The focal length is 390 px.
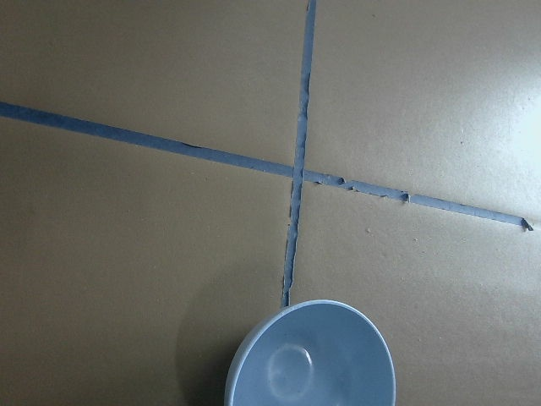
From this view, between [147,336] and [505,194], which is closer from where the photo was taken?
[147,336]

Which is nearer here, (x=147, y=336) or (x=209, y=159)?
(x=147, y=336)

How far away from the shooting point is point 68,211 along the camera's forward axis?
0.915ft

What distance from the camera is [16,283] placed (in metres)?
0.261

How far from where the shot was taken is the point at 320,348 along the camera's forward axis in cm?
32.4

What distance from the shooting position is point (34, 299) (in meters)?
0.264

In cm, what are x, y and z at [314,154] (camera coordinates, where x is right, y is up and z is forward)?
(4.1, 4.7, 36.6)

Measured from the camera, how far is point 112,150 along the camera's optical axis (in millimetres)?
295

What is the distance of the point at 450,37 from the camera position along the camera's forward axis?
0.458m

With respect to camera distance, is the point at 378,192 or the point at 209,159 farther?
the point at 378,192

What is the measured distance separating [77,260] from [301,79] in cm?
24.6

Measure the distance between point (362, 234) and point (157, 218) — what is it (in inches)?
7.50

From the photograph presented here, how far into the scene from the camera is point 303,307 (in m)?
0.292

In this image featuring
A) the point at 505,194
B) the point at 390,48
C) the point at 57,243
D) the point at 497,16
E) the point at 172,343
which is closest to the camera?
the point at 57,243

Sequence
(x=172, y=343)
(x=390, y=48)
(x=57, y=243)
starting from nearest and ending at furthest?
1. (x=57, y=243)
2. (x=172, y=343)
3. (x=390, y=48)

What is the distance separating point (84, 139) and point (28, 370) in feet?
0.531

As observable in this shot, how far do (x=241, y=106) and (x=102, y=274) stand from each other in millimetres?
175

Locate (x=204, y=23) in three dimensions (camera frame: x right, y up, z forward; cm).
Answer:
(-5.7, 15.6, 33.6)

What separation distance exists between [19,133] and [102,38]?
9.5 centimetres

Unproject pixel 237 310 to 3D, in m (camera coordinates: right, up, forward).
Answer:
(-0.027, -0.086, 0.319)

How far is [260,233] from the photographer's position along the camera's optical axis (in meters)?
0.335

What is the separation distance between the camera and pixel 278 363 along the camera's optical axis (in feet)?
1.034

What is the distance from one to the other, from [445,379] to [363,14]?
1.255 ft
